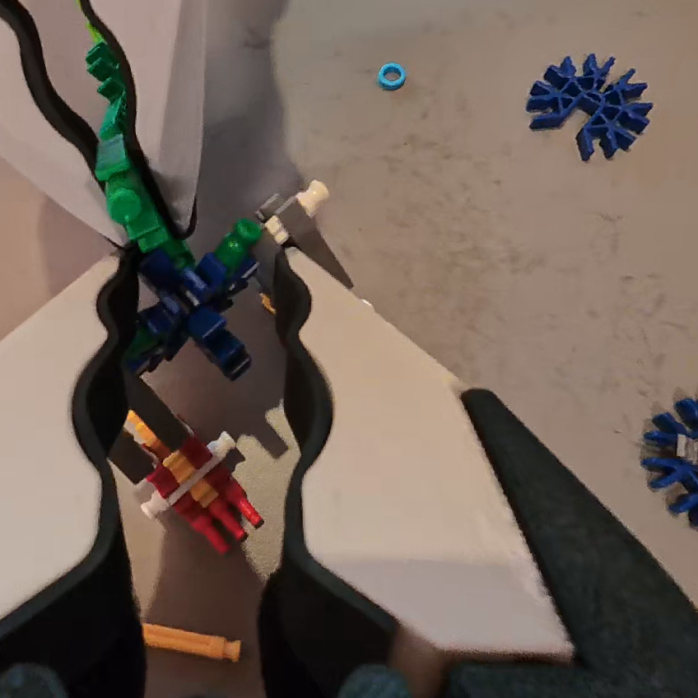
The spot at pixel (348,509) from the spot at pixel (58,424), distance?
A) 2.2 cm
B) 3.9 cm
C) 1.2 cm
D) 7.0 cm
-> B) 3.9 cm
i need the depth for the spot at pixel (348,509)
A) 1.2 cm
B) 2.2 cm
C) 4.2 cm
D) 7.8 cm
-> D) 7.8 cm
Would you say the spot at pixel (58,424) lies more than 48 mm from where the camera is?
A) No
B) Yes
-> B) Yes
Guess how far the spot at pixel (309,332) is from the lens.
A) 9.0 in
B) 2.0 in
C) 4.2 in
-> C) 4.2 in
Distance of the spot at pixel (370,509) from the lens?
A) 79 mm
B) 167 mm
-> A) 79 mm
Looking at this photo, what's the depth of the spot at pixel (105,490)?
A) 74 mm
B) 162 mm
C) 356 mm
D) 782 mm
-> A) 74 mm
